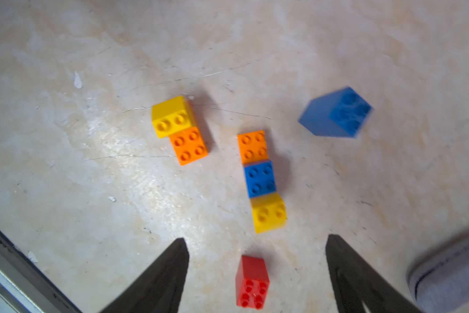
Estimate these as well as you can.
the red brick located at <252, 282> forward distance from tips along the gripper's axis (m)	0.06
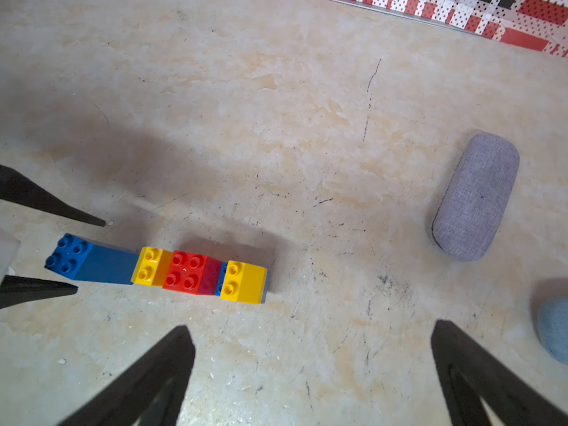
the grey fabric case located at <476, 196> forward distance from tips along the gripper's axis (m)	0.20
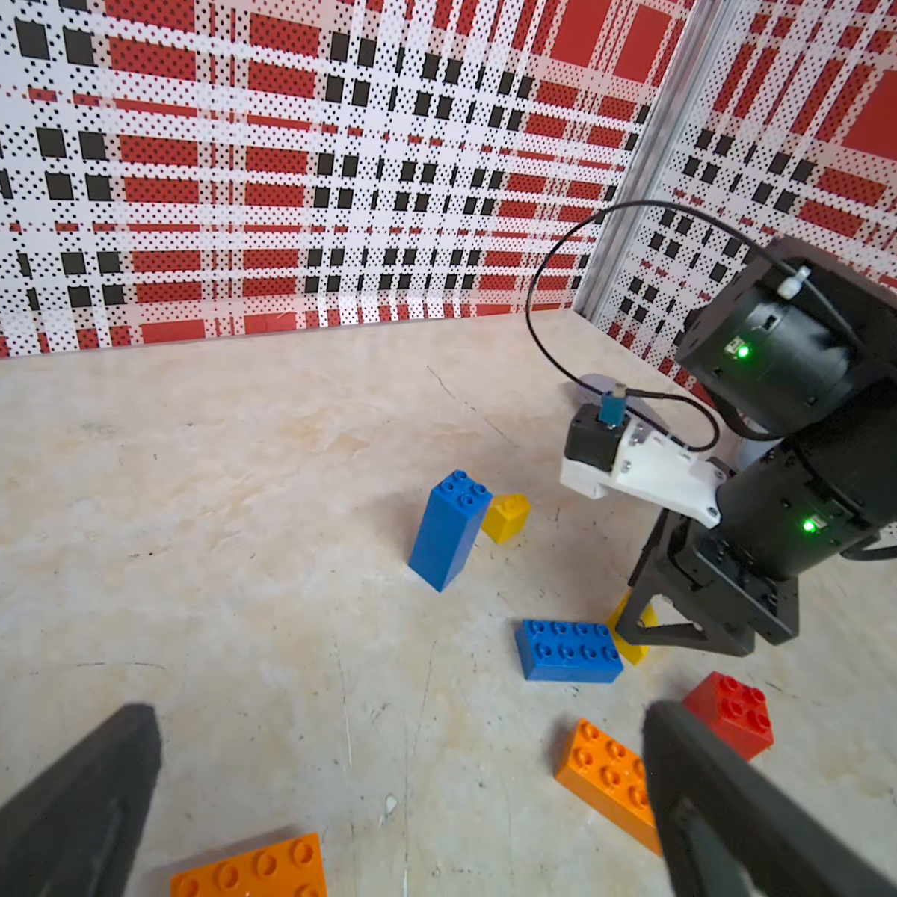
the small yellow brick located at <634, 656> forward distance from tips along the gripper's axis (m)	0.19
